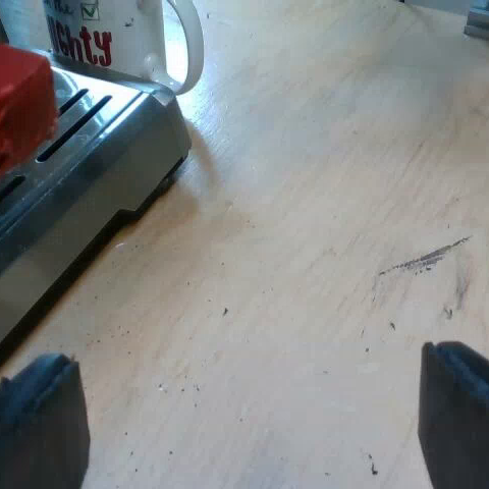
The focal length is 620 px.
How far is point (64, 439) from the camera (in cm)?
10.8
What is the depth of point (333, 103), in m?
0.454
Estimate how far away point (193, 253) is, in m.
0.347
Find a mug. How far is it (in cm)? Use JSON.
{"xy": [115, 35], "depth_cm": 40.5}
